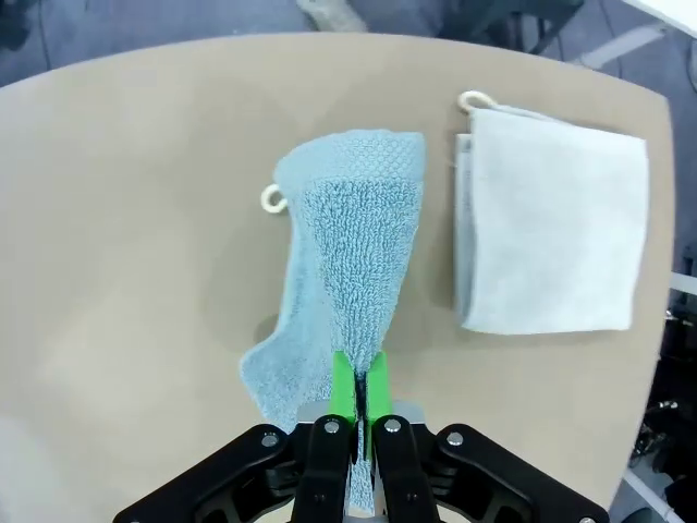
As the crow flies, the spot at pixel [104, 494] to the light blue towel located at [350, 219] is 435 millimetres.
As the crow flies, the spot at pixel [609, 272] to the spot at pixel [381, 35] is 279 millimetres.
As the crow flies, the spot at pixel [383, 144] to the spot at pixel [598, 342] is 331 millimetres.
